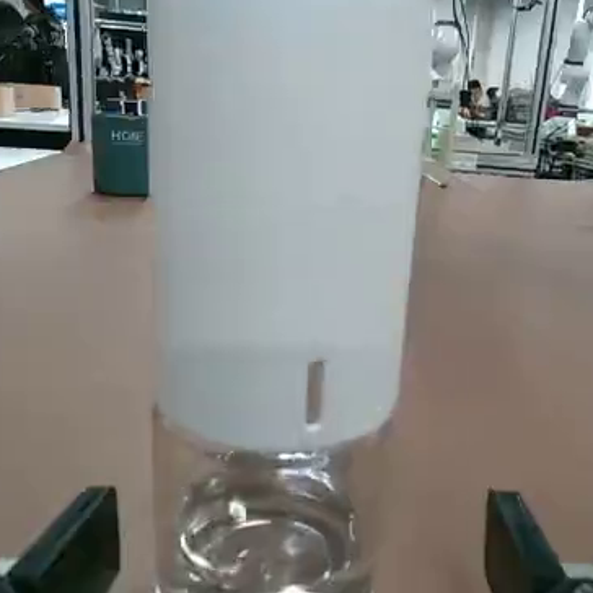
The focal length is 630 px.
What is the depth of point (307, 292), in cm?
12.8
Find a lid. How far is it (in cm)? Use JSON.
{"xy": [290, 168], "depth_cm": 12.1}
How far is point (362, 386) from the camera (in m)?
0.14
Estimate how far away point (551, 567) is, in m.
0.11
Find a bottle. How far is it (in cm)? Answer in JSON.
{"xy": [266, 561], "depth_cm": 15.0}
